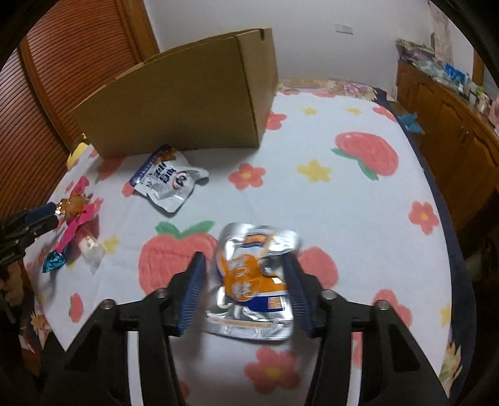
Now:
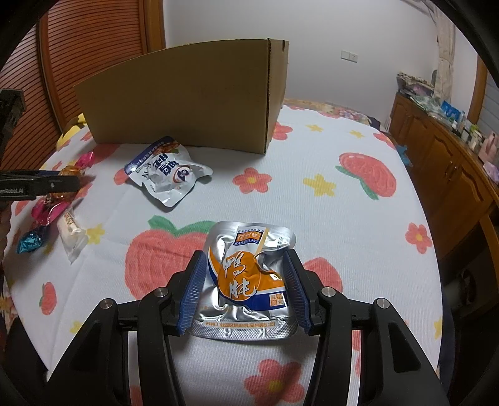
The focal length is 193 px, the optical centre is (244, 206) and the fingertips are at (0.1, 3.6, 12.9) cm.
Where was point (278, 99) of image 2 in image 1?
[267, 89]
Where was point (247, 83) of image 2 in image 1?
[225, 84]
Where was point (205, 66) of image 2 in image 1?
[183, 74]
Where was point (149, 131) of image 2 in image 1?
[148, 141]
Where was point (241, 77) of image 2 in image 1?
[219, 79]
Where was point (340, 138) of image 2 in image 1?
[336, 118]
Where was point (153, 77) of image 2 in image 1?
[140, 93]
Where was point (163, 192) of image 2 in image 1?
[165, 199]
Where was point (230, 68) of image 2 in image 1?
[206, 72]
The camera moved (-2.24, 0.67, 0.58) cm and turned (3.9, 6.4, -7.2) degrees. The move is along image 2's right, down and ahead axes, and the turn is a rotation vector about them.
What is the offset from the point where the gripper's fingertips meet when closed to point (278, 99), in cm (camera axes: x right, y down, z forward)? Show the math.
Same point in image 1: (267, 89)
Lens distortion: noticeable, but triangulation still works here
With the camera's turn undone = (267, 89) rotated by (-3.9, -6.4, 7.2) degrees = (258, 110)
Shift in x = 258 - 278 = -20 px
Pixels from centre = 258 - 244 = 14 px
Depth = (focal length * move right - pixels from centre * move ahead) / shift = (193 * (-2.24) - 14 * 0.58) / (-20) = (-432.32 - 8.12) / (-20) = -440.44 / (-20) = 22.0 cm
Right of the camera ≈ 4.4 cm
Down from the camera ≈ -13.9 cm
From the fingertips = (right, down, depth) - fingertips = (4.4, -13.9, 22.0) - (0.1, 3.6, 12.9) = (4.3, -17.5, 9.1) cm
Between the fingers? no
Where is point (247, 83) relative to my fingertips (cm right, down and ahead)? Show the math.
Same point in image 1: (225, 84)
Lens distortion: noticeable, but triangulation still works here
With the camera's turn undone = (225, 84) rotated by (-3.9, -6.4, 7.2) degrees = (219, 98)
Shift in x = 219 - 247 = -28 px
Pixels from centre = 219 - 244 = -25 px
Depth = (focal length * move right - pixels from centre * move ahead) / shift = (193 * (-2.24) - (-25) * 0.58) / (-28) = (-432.32 - (-14.5)) / (-28) = -417.82 / (-28) = 14.9 cm
Right of the camera ≈ 0.3 cm
Down from the camera ≈ -11.1 cm
From the fingertips = (right, down, depth) - fingertips = (0.3, -11.1, 14.9) - (0.1, 3.6, 12.9) = (0.2, -14.7, 2.0) cm
Between the fingers? no
